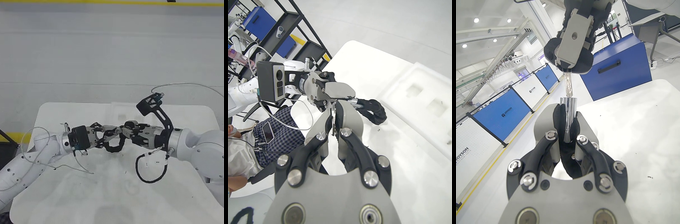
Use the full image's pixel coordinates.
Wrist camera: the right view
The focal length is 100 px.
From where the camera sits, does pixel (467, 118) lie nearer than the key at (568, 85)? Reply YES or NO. NO
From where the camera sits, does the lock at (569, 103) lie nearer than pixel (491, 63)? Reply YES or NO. YES
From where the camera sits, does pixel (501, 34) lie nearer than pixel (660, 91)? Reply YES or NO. NO
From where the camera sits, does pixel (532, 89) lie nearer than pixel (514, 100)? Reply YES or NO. NO
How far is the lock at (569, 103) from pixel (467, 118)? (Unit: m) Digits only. 3.15
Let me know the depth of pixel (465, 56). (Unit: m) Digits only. 4.18
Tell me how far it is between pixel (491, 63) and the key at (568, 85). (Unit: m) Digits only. 7.03
